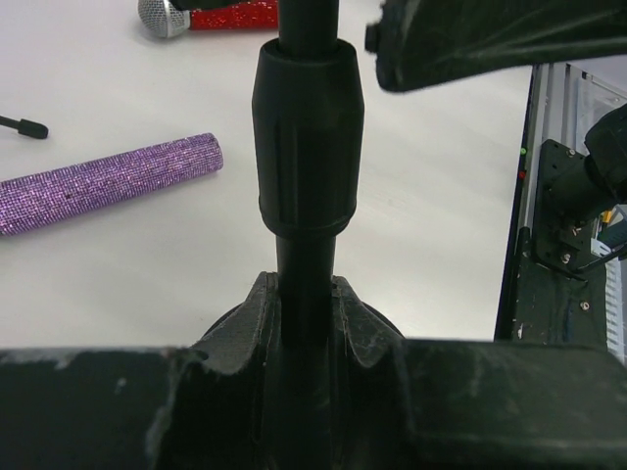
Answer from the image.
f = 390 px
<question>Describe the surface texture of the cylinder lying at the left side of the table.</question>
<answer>It is covered in a sparkly, bead-like purple texture.</answer>
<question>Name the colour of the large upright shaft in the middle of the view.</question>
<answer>Black</answer>
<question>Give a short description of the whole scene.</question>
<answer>Black mechanical parts fill the foreground, in front of a pale, smooth tabletop. A glittery purple cylinder and a red microphone with a silvery head lie on the table. Dark hardware and a metal frame are visible beyond the table's right edge.</answer>
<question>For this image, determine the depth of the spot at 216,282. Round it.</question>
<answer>33 centimeters</answer>
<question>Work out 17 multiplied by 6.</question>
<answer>17 multiplied by 6 is 102.</answer>
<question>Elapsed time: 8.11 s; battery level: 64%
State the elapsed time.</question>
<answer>8.11 s</answer>
